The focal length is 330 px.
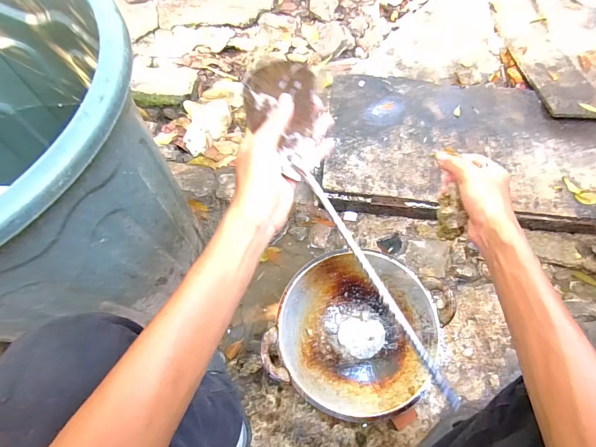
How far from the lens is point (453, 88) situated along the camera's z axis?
1.008 metres

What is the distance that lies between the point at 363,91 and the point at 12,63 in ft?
2.599

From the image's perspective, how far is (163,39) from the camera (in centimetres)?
124.5

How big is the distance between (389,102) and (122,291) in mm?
840

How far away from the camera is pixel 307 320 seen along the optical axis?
29.02 inches

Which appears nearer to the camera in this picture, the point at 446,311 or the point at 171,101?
the point at 446,311

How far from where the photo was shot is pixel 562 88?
95.8 centimetres

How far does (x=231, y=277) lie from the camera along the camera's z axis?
28.4 cm

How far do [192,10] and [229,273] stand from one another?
1.369 meters

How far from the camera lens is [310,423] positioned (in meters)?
0.676

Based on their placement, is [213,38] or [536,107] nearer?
[536,107]

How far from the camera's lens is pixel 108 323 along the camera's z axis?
0.989 feet

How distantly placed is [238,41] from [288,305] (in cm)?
102.1

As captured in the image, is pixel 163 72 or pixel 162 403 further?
pixel 163 72

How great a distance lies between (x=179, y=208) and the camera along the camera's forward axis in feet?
2.157

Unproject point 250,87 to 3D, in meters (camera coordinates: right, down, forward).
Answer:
(-0.041, -0.123, 0.309)

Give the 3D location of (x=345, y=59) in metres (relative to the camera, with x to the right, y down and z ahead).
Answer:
(0.177, -0.598, 1.211)

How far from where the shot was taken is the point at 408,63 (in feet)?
3.810

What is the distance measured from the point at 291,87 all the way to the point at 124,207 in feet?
0.899

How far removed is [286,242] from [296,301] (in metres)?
0.189

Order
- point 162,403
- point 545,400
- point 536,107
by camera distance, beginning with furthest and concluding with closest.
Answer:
point 536,107 → point 545,400 → point 162,403

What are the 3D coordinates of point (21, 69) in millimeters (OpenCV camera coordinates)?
(-451, -254, 598)

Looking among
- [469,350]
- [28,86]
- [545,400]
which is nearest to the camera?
[545,400]
